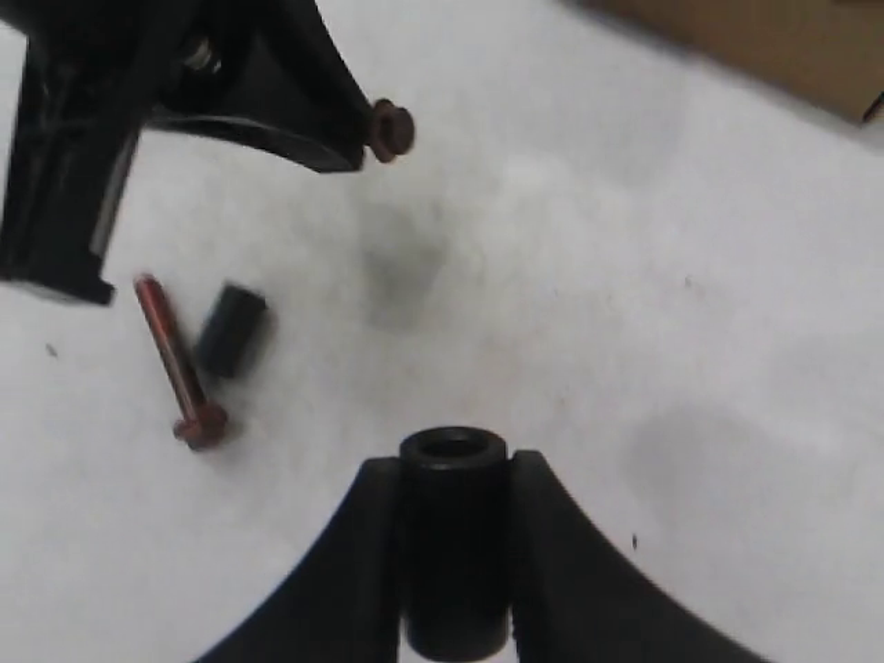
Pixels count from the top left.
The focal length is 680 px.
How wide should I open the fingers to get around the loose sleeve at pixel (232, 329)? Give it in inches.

0.7 in

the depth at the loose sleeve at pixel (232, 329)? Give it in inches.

9.1 in

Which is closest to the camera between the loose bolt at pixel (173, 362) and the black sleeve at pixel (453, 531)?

The black sleeve

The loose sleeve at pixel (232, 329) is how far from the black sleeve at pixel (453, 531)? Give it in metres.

0.150 m

